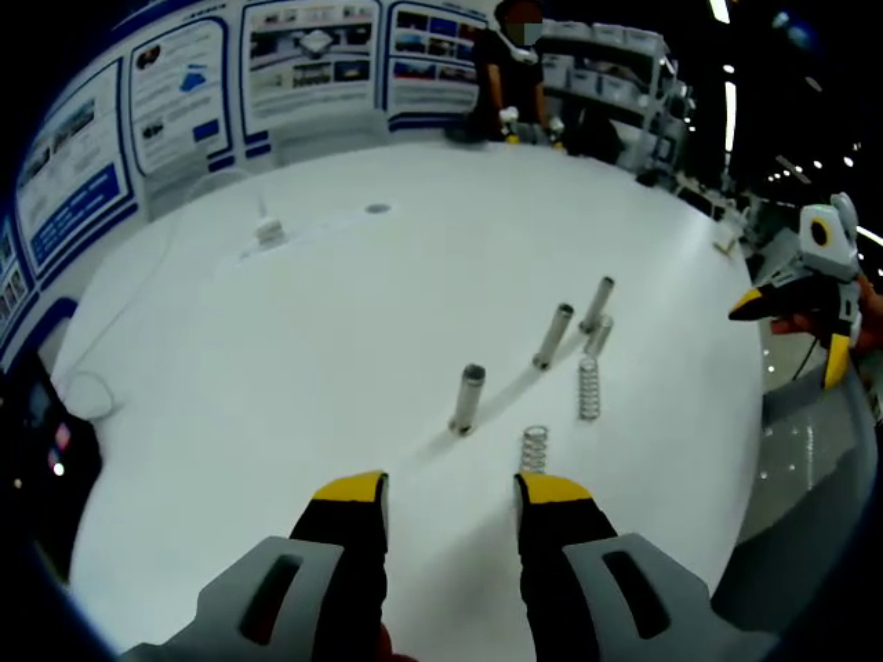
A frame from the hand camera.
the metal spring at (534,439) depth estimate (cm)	17.6
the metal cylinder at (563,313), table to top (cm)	5.6
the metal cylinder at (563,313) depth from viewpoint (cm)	18.0
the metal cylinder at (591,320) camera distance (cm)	24.2
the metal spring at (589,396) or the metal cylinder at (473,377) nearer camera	metal cylinder
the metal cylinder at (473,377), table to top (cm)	5.8
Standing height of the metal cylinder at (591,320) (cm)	5.5
